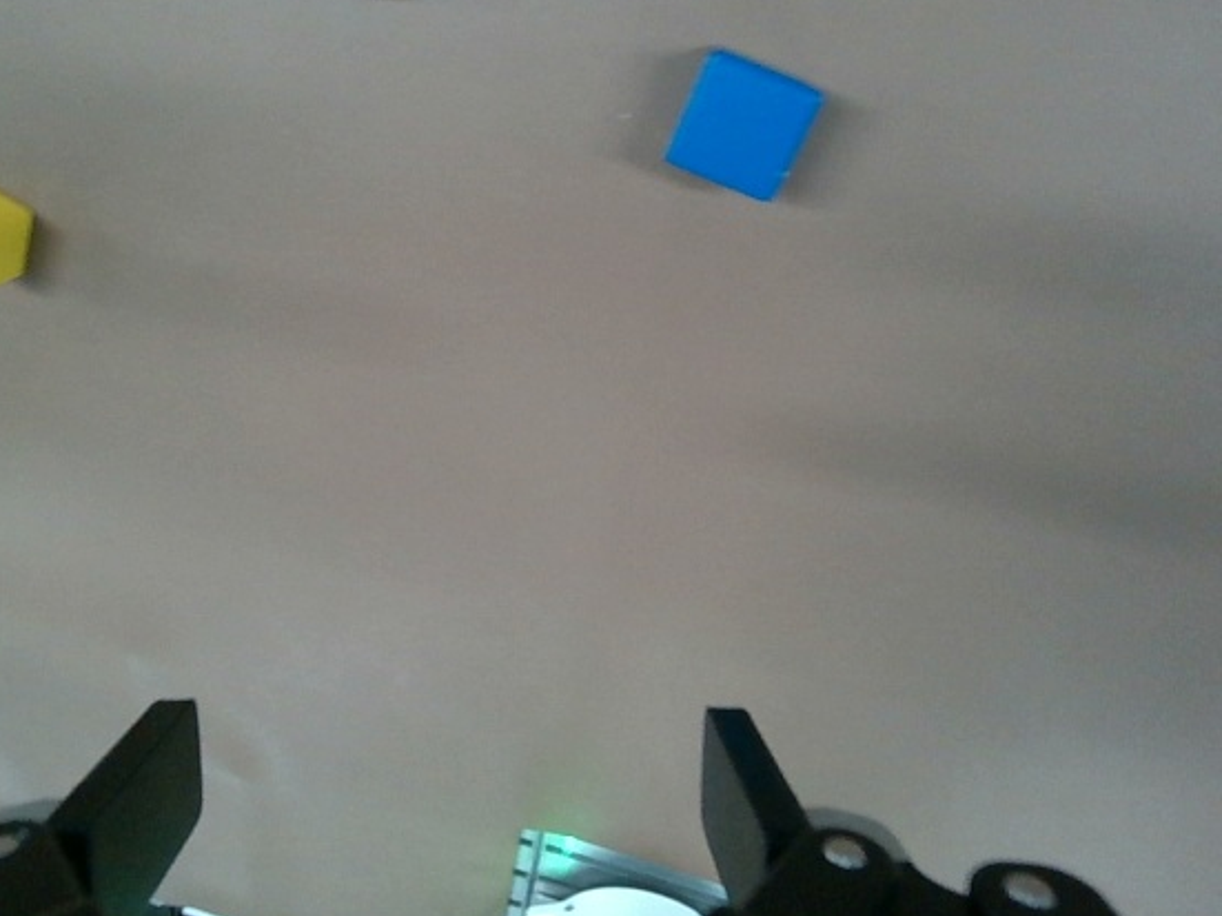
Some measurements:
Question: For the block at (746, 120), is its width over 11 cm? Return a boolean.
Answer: false

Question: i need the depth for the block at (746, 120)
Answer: 36.1 cm

